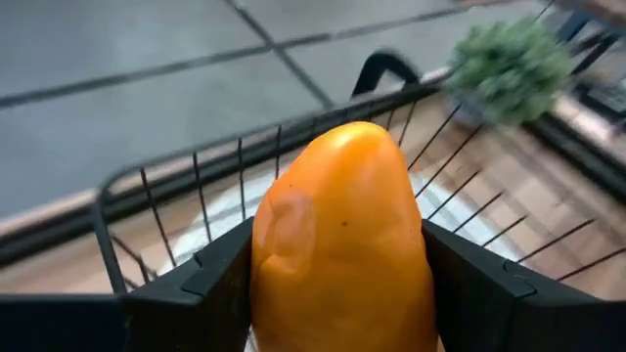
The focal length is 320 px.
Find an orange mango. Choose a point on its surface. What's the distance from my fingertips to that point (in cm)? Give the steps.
Where the fingertips would meet: at (344, 234), depth: about 11.0 cm
Orange mango: at (342, 294), depth: about 7.7 cm
Forward = object depth - fingertip depth = 7.7 - 11.0 = -3.3 cm
Right of the fingertips: about -0.3 cm
Down from the fingertips: about 0.9 cm
Straight-line distance = sqrt(forward^2 + right^2 + down^2) = sqrt((-3.3)^2 + (-0.3)^2 + 0.9^2) = 3.4 cm
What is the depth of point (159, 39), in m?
1.88
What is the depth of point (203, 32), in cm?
201.3
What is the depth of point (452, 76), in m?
0.43
